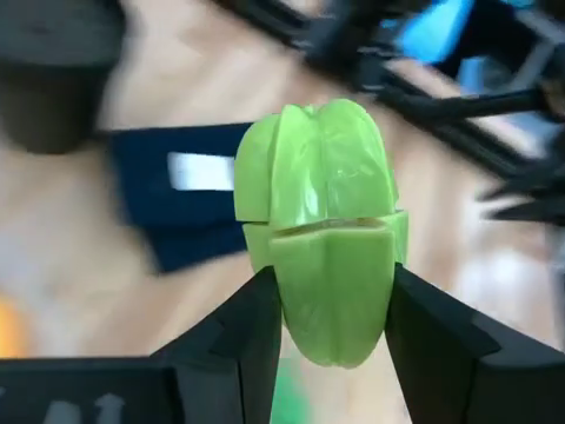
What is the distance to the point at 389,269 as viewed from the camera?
0.296 ft

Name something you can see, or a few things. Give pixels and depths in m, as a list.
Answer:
- light green pepper [321,230]: 0.088 m

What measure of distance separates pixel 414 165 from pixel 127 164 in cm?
33.9

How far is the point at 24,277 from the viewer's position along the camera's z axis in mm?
242

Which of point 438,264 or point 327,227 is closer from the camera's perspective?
point 327,227

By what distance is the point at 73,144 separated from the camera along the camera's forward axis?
0.299 meters

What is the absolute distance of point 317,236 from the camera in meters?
0.087

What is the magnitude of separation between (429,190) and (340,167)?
0.403 metres

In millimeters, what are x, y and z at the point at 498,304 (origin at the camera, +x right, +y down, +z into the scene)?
(227, 97, 390)

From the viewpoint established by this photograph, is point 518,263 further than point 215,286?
Yes

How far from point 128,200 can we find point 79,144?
7.4cm

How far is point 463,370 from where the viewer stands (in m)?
0.061

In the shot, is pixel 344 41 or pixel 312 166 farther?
pixel 344 41

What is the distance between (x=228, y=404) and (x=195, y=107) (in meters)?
0.365

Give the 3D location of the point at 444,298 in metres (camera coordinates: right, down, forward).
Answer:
(0.035, 0.019, 0.080)

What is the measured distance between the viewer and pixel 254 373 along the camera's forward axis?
69 millimetres

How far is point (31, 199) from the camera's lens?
272mm

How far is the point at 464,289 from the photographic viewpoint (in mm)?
385
